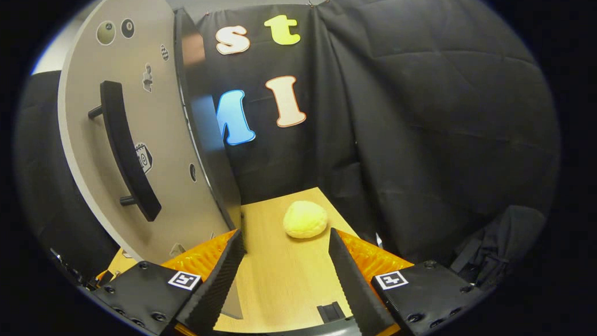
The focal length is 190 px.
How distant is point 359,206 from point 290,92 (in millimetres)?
836

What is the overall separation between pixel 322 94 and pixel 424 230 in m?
0.98

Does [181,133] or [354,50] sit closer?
[181,133]

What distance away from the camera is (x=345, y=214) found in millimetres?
1080

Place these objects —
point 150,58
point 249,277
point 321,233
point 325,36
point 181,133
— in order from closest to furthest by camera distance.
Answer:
1. point 150,58
2. point 181,133
3. point 249,277
4. point 321,233
5. point 325,36

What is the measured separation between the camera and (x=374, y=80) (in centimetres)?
73.8

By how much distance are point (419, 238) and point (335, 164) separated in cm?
68.4

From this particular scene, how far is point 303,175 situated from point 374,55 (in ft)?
2.69

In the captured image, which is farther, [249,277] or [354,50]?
[354,50]

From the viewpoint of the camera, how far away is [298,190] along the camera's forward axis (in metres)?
1.07

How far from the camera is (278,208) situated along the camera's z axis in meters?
0.87

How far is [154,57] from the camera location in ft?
0.62

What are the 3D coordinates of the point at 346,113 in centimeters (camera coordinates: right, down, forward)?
(26.2, -32.7, 93.3)

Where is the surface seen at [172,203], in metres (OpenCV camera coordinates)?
(-0.184, 0.064, 0.223)

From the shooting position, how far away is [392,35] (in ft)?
1.75

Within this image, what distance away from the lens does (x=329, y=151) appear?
1021 mm

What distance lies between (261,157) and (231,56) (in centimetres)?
64.9

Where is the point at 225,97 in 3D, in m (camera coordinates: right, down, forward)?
(-0.357, -0.390, 0.796)

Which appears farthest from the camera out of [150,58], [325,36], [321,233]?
[325,36]

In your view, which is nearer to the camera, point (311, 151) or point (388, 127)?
point (388, 127)

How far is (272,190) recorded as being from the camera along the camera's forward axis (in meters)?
1.02

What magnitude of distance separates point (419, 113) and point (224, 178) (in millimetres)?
817

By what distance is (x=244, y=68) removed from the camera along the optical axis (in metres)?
0.81
